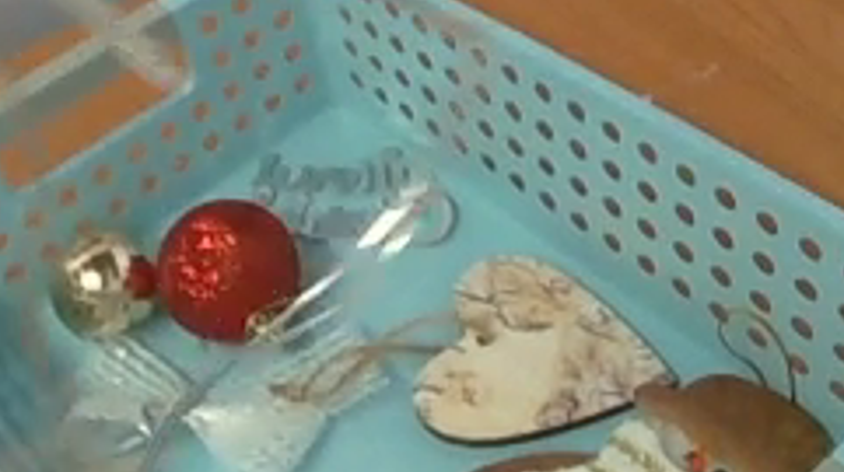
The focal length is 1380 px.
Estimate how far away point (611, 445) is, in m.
0.396
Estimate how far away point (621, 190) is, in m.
0.434
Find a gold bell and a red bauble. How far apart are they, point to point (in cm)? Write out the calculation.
Gold bell: pixel (99, 288), depth ≈ 46.5 cm
Red bauble: pixel (225, 260), depth ≈ 44.9 cm
Gap in the image plane ≈ 4.6 cm
Depth gap = 46.5 − 44.9 = 1.6 cm
Total distance = √(gap in the image plane² + depth gap²) = √(4.6² + 1.6²) = 4.9 cm
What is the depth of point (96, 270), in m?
0.466
